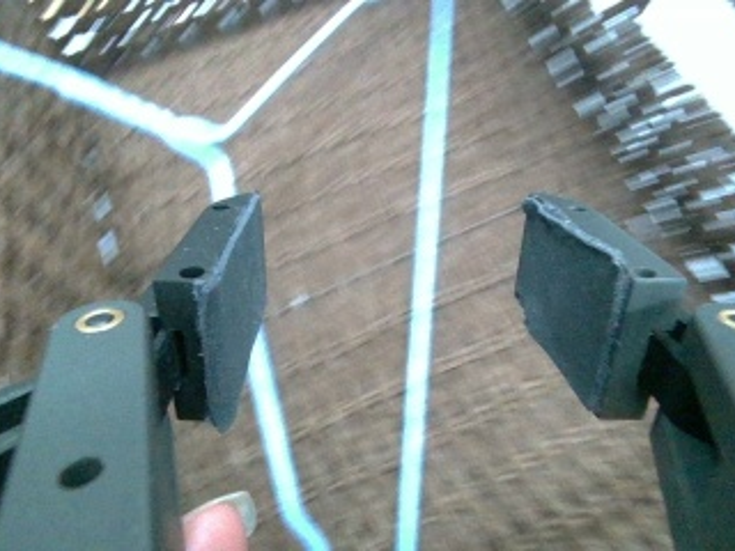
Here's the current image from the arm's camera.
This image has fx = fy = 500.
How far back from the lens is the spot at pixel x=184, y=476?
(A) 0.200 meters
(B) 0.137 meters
A
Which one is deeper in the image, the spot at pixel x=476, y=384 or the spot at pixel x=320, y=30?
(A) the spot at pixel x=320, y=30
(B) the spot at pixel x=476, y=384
A
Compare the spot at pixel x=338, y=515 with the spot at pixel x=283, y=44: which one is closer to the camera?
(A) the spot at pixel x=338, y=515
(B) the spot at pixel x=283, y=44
A
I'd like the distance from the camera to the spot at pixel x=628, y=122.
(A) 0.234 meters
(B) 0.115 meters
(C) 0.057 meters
A
